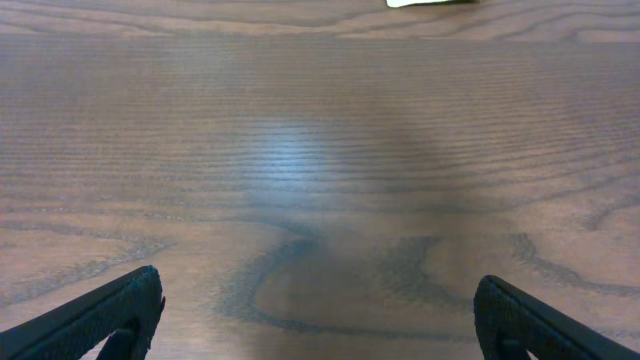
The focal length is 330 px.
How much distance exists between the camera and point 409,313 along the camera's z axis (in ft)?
0.58

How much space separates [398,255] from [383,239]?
0.041 ft

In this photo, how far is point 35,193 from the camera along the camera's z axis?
19.8 cm

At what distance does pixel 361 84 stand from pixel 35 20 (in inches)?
11.05

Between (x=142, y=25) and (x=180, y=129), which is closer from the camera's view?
(x=180, y=129)

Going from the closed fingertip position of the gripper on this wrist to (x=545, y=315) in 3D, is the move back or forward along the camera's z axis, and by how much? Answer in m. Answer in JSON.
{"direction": "back", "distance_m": 0.026}

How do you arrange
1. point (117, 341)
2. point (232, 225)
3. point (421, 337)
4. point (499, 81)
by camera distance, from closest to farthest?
point (117, 341), point (421, 337), point (232, 225), point (499, 81)

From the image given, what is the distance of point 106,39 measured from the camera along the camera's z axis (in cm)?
26.7

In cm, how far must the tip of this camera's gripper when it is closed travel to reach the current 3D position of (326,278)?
9.1

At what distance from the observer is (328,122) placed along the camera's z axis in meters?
0.24

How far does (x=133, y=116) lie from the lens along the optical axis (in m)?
0.23

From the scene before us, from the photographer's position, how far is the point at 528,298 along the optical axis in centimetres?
7.6

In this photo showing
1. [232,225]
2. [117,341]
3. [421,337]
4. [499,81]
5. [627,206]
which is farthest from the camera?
[499,81]

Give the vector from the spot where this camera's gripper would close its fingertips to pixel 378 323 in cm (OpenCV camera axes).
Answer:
(3.3, 4.3, 7.8)

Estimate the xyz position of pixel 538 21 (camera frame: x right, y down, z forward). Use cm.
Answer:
(21.3, -15.1, 30.9)

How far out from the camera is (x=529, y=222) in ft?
0.68

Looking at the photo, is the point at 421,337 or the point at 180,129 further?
the point at 180,129

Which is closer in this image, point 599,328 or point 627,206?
point 599,328

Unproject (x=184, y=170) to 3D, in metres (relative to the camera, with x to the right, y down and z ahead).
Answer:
(-0.086, -0.005, 0.211)

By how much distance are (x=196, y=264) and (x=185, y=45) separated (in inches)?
7.29

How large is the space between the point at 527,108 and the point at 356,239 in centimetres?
17.9

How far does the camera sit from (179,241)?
18.9 cm

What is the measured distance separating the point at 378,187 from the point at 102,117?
0.20 metres

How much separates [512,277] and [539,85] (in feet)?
0.56

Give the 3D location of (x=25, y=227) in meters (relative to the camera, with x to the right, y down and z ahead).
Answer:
(-0.170, 0.029, 0.188)

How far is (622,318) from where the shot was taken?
7.11 inches

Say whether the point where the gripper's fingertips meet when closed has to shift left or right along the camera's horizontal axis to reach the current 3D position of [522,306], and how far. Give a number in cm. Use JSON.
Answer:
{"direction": "right", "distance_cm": 4.8}
